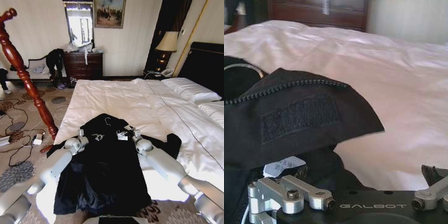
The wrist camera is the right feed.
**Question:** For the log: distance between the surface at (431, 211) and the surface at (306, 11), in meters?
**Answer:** It's about 2.980m.

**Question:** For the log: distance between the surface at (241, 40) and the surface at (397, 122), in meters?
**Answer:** It's about 0.770m.

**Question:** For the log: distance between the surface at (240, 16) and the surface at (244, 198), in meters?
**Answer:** It's about 2.830m.

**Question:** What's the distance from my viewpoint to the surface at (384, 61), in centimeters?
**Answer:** I'd say 85.5cm.

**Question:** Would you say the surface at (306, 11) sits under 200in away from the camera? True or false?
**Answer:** True.

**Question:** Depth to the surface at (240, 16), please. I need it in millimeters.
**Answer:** It's about 2666mm away.

